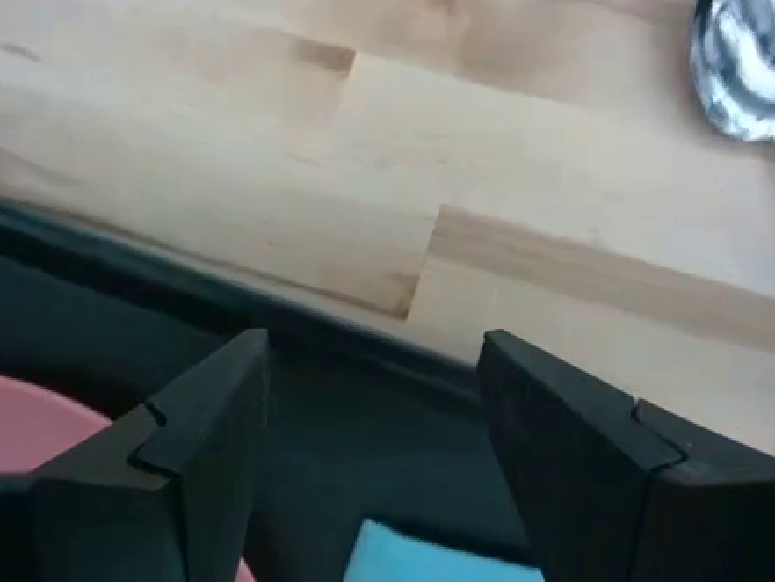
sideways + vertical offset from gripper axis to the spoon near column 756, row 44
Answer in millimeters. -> right: 124, then up: 57
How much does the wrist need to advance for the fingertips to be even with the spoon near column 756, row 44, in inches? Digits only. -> 3.9
